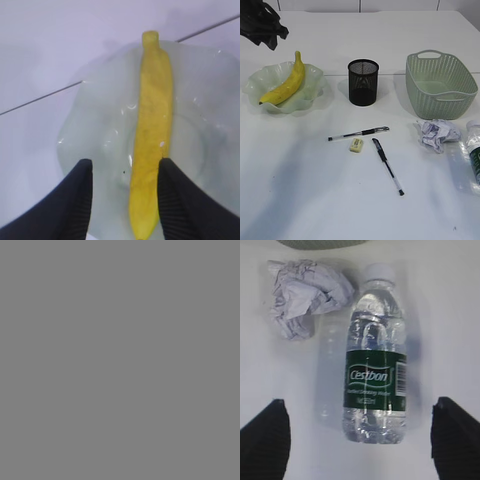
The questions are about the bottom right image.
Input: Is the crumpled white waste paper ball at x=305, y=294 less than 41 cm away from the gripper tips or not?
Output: yes
